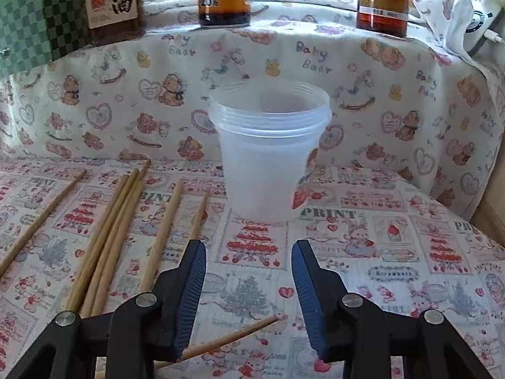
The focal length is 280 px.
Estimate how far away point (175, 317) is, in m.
0.072
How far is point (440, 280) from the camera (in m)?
0.174
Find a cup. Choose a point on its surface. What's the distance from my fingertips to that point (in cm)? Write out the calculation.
Where the fingertips would meet: pixel (250, 252), depth ≈ 12.9 cm
Cup: pixel (269, 160), depth ≈ 20.0 cm
Forward = object depth − fingertip depth = 20.0 − 12.9 = 7.1 cm
Right of the fingertips ≈ 1.4 cm
Down from the fingertips ≈ -4.7 cm
Straight-line distance = √(forward² + right² + down²) = √(7.1² + 1.4² + (-4.7)²) = 8.6 cm
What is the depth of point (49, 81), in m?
0.266
